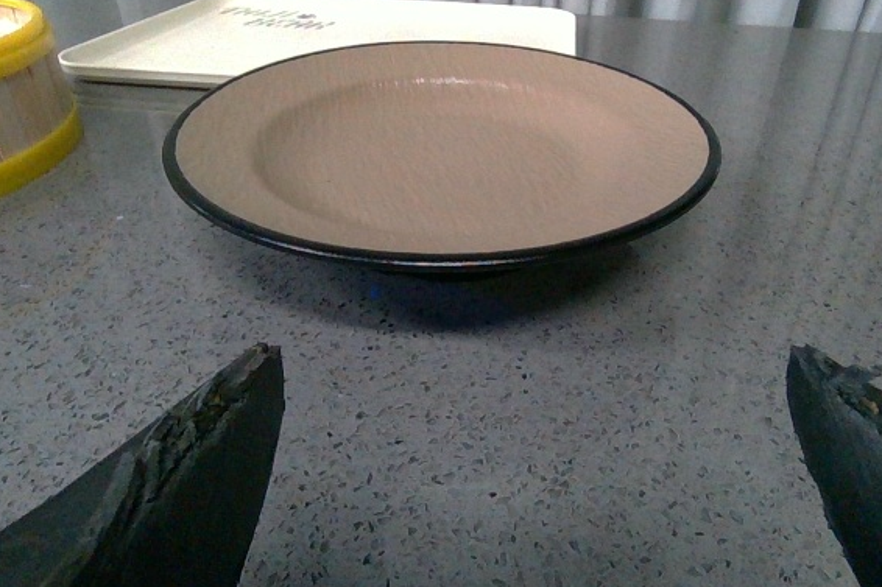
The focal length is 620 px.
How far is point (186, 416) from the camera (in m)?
0.08
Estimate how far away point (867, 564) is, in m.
0.08
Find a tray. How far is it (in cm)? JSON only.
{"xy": [285, 30], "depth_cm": 60.0}
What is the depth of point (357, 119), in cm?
31.0
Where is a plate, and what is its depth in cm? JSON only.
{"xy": [441, 147], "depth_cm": 30.5}
